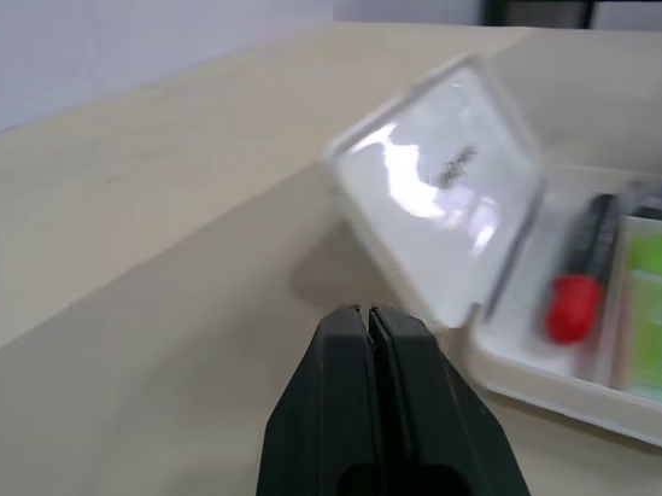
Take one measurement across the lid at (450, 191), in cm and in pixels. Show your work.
True size ≈ 9.3 cm
Edge pixels: (390, 101), (502, 270)
Size in pixels = sqrt((502 - 390)^2 + (270 - 101)^2) = 203 px
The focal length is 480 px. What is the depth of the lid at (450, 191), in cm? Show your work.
Depth = focal length * true size / size in pixels = 480 * 9.3 / 203 = 22.0 cm
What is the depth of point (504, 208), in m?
0.244
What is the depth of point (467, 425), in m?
0.064
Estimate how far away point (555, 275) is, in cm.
22.2
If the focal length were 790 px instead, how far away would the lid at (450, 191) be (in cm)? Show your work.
Depth = focal length * true size / size in pixels = 790 * 9.3 / 203 = 36.2 cm
